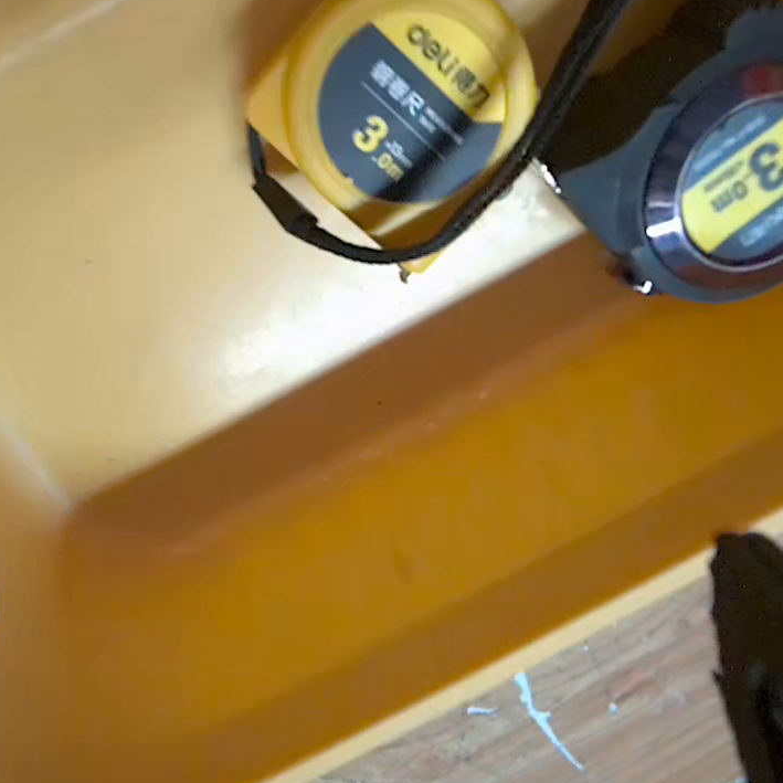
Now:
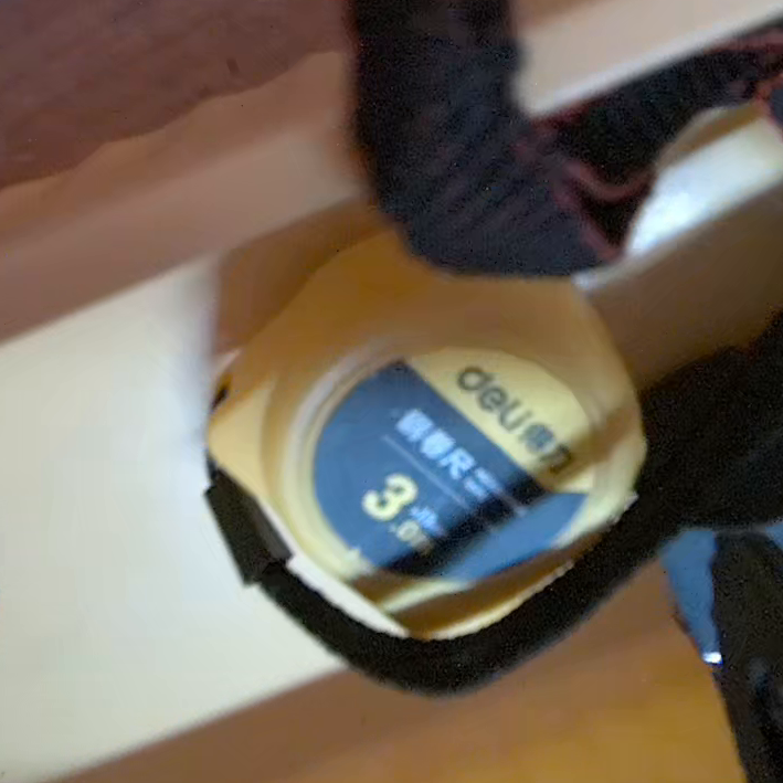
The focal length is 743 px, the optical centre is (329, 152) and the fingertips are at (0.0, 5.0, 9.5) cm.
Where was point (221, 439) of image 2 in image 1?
[253, 104]
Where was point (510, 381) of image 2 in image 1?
[441, 35]
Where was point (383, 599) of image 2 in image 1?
[377, 224]
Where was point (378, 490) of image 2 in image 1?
[362, 128]
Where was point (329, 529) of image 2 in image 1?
[331, 162]
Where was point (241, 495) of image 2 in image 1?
[276, 175]
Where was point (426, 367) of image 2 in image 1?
[386, 26]
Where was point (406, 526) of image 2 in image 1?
[383, 157]
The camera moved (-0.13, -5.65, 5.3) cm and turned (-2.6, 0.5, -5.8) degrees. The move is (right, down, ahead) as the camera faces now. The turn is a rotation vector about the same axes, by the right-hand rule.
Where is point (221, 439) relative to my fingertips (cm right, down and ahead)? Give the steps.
Match in image 1: (253, 104)
Lens distortion: small
With the camera's turn undone = (253, 104) rotated by (2.6, -0.5, 5.8) degrees = (253, 62)
Shift in y = 62 - 439 = -377 px
Pixels from centre = 62 - 152 = -90 px
Depth = (focal length × move down - pixels from centre × move ahead) / shift = (743 × (-5.65) - (-90) × 5.3) / (-377) = (-4197.95 - (-477)) / (-377) = -3720.95 / (-377) = 9.9 cm
Right of the camera ≈ -1.4 cm
Down from the camera ≈ 3.6 cm
Offset = (right, down, depth) - fingertips = (-1.4, 3.6, 9.9) - (0.0, 5.0, 9.5) = (-1.4, -1.4, 0.4) cm
Between the fingers? maybe
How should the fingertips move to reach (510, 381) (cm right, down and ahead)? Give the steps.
Match in image 1: (441, 35)
Lens distortion: small
With the camera's turn undone = (441, 35) rotated by (2.6, -0.5, 5.8) degrees = (448, 12)
Shift in y = 12 - 381 = -369 px
Pixels from centre = 12 - 152 = -140 px
Depth = (focal length × move down - pixels from centre × move ahead) / shift = (743 × (-5.65) - (-140) × 5.3) / (-369) = (-4197.95 - (-742)) / (-369) = -3455.95 / (-369) = 9.4 cm
Right of the camera ≈ 2.3 cm
Down from the camera ≈ 2.7 cm
Offset = (right, down, depth) - fingertips = (2.3, 2.7, 9.4) - (0.0, 5.0, 9.5) = (2.3, -2.3, -0.1) cm
Between the fingers? no
